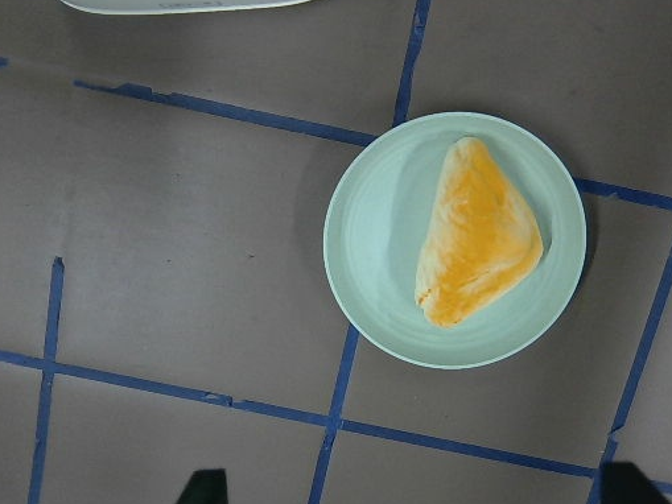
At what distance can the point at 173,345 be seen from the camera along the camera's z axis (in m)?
0.519

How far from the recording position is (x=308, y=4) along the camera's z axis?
1.492ft

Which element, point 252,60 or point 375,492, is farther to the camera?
point 375,492

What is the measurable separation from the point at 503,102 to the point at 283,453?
13.63 inches

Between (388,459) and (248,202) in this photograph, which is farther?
(388,459)

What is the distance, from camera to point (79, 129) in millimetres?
486

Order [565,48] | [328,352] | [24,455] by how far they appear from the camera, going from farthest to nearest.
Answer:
1. [24,455]
2. [328,352]
3. [565,48]

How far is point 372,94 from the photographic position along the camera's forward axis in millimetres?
465

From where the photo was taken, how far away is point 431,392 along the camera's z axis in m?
0.514

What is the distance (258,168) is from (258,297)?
0.106 meters

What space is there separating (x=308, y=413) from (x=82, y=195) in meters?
0.257

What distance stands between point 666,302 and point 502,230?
0.551 feet

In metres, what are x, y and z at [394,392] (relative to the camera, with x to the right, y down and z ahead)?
(0.049, 0.119, 0.516)

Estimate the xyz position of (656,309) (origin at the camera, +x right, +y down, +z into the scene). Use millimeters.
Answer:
(262, 47, 485)

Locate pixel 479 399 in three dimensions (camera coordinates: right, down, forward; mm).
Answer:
(122, 125, 512)

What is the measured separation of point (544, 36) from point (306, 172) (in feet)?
0.676

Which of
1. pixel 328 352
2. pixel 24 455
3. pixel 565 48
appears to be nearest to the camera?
pixel 565 48

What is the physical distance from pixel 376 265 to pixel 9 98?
312 millimetres

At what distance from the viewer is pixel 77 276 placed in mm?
512

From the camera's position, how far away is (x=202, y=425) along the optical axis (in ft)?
1.751

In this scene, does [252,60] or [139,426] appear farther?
[139,426]

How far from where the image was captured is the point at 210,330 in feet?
1.689

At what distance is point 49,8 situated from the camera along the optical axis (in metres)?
0.468
